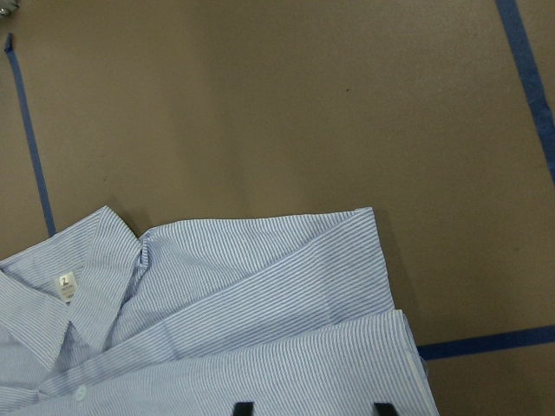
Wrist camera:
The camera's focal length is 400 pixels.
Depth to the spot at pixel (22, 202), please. It's about 38.1 cm away.
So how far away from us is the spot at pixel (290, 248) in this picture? Roughly 28.1 cm from the viewpoint.
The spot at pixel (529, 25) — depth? Roughly 23.7 cm.
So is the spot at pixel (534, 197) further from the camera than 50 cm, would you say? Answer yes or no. no
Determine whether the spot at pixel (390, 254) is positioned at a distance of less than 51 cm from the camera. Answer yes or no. yes
